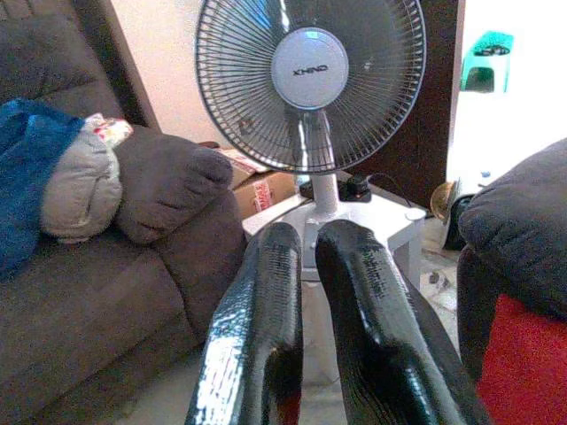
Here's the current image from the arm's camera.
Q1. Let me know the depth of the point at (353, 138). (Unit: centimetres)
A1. 59.0 cm

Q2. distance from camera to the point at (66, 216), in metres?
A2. 0.755 m

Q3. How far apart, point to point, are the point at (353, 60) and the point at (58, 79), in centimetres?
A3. 90.5 cm

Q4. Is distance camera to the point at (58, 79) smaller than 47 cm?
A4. No

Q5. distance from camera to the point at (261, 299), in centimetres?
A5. 6.3 cm

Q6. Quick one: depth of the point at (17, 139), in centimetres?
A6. 72.9 cm

